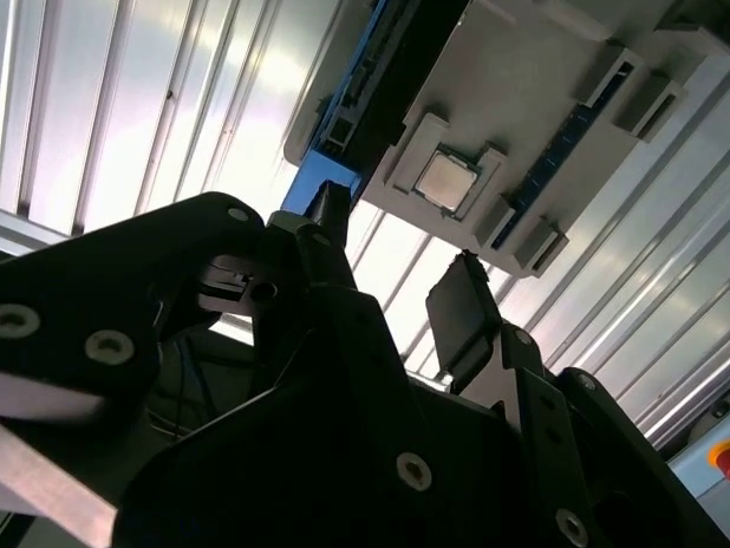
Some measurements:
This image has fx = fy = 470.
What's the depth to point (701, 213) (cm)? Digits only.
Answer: 34.3
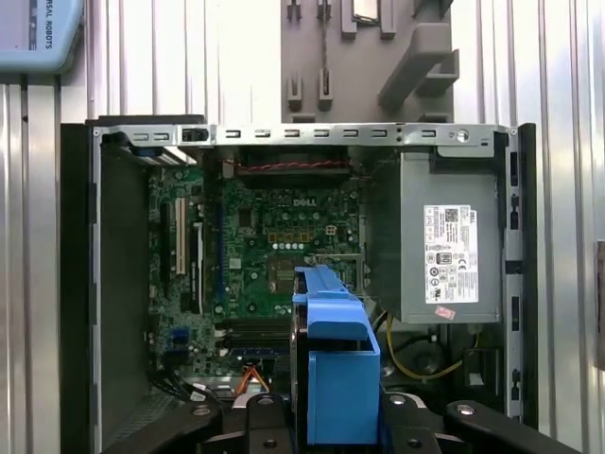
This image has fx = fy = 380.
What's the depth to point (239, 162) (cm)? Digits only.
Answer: 30.3
